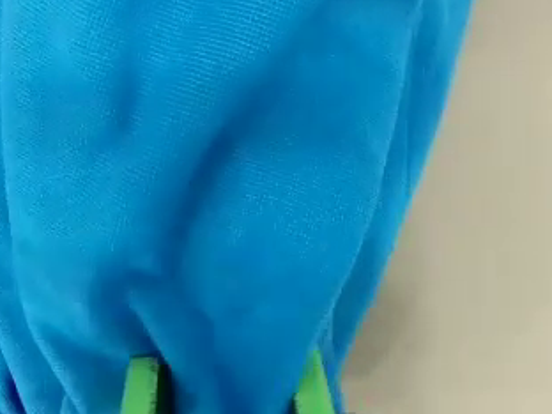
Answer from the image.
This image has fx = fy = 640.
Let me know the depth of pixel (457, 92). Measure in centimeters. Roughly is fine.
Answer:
It's about 21 centimeters away.
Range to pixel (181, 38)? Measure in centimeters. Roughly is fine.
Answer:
Somewhere near 11 centimeters.
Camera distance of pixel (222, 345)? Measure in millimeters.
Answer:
It's 130 millimeters away.
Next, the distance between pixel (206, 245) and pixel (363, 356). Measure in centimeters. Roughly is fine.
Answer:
Around 12 centimeters, point to point.
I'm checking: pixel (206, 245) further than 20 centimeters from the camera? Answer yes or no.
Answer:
No.
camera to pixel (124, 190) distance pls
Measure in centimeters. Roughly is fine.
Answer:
About 12 centimeters.
